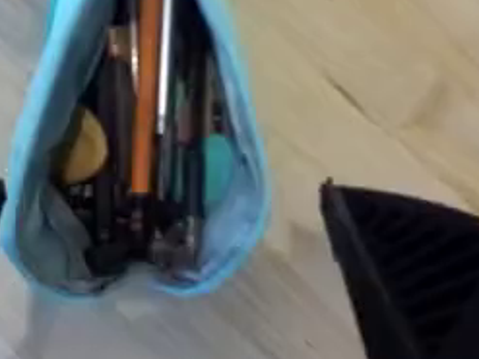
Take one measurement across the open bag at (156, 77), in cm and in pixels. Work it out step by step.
Actual size ≈ 8.9 cm
Opposite edges: (40, 60), (249, 92)
Size in pixels = √((249 - 40)² + (92 - 60)²) = 211 px
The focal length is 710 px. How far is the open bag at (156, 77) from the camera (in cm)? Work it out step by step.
Depth = focal length × actual size / size in pixels = 710 × 8.9 / 211 = 29.9 cm
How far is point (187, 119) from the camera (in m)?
0.359
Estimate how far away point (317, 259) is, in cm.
38.5
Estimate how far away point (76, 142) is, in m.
0.360
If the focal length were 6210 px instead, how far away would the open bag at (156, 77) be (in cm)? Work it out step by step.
Depth = focal length × actual size / size in pixels = 6210 × 8.9 / 211 = 261.9 cm
